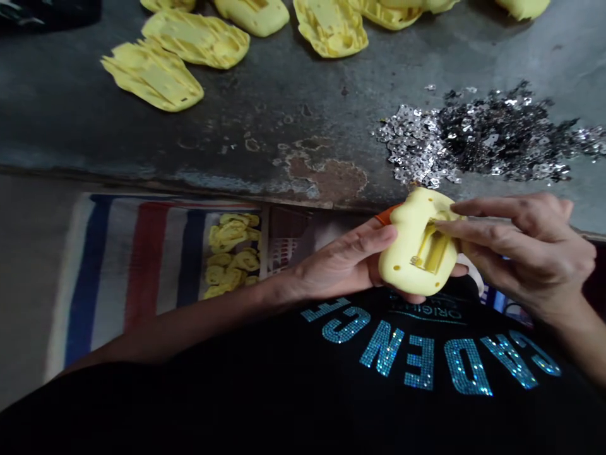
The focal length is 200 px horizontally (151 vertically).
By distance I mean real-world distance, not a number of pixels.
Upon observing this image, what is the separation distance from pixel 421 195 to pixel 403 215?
3.4 cm

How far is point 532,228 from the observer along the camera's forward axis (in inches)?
3.43

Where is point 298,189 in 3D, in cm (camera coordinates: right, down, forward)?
(-0.4, -5.9, 25.4)

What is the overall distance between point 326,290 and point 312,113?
0.868ft

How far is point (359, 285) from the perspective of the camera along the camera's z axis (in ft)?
0.616

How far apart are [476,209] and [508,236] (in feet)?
0.108

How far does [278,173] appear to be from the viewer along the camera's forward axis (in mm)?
264

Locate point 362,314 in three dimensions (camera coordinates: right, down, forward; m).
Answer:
(0.043, 0.088, 0.151)

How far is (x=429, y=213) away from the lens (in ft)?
0.456

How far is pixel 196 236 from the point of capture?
1065 millimetres

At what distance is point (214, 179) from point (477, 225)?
0.284 meters

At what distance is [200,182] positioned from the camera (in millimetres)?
294

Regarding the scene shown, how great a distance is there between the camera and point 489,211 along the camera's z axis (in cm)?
10.4

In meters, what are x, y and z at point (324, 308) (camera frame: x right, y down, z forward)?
(0.017, 0.085, 0.168)

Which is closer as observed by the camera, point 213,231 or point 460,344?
point 460,344

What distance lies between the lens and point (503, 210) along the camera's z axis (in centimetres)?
9.6

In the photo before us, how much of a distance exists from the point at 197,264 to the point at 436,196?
1.083 metres

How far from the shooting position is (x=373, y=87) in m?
0.236

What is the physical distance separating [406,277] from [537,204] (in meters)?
0.103
